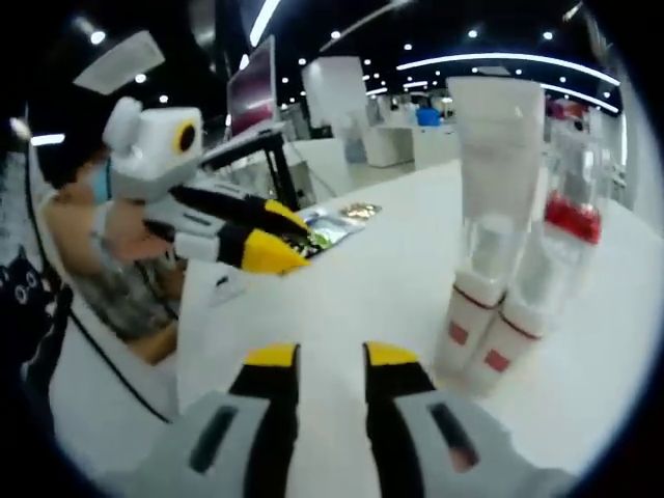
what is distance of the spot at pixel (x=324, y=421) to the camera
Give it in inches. 4.6 in.
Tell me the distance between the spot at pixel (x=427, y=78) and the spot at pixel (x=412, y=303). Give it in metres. Around 5.696 m.
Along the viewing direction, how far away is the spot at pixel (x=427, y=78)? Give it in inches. The camera is 140.4 in from the spot at pixel (x=427, y=78).
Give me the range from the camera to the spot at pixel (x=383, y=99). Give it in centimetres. Approximately 337.9 cm.
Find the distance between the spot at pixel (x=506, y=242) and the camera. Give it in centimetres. The spot at pixel (x=506, y=242) sits about 6.8 cm away.
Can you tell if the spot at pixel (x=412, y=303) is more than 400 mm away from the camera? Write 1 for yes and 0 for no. 0
